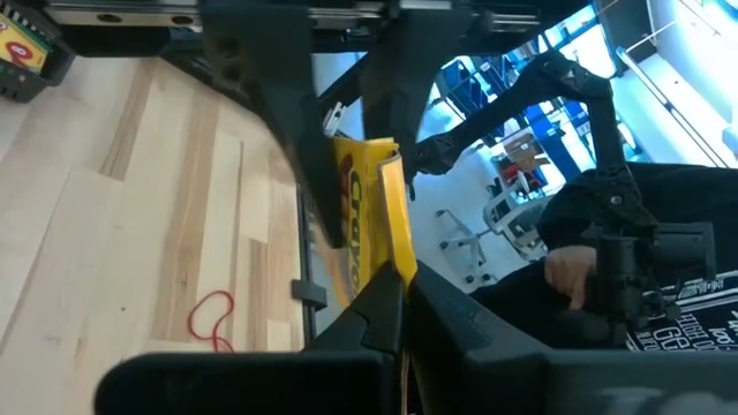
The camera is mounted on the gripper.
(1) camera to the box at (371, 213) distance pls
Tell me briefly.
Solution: 10.7 cm.
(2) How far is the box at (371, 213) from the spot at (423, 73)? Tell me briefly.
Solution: It comes to 5.7 cm.
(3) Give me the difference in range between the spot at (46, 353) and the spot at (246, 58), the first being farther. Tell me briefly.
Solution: Approximately 16.2 cm.
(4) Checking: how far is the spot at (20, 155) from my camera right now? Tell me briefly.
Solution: 31.7 cm, roughly.
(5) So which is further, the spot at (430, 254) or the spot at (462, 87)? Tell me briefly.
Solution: The spot at (462, 87) sits farther back.
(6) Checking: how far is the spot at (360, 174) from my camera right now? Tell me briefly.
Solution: I'd say 11.0 cm.
